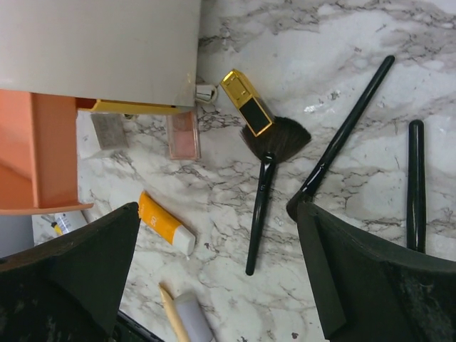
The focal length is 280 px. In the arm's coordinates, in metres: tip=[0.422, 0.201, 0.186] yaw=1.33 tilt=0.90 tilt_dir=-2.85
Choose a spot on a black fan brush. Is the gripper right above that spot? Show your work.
Black fan brush: pixel (283, 139)
Where the gripper would land: (309, 174)
Error right in the picture ≈ -0.026 m
Error up in the picture ≈ 0.035 m
Picture right, in the arm's axes = (cos(yaw), sin(yaw)) = (cos(1.33), sin(1.33)) = (0.238, 0.971)
Picture up, in the arm's axes = (-sin(yaw), cos(yaw)) = (-0.971, 0.238)
Move = error right × picture right + error up × picture up = -0.026 × (0.238, 0.971) + 0.035 × (-0.971, 0.238) = (-0.040, -0.017) m
Goal = tip + move = (0.422, 0.201) + (-0.040, -0.017) = (0.382, 0.184) m
Length of the move = √((-0.040)² + (-0.017)²) = 0.043 m
Lined up (within 0.02 m)? 0.043 ≥ 0.02, so no
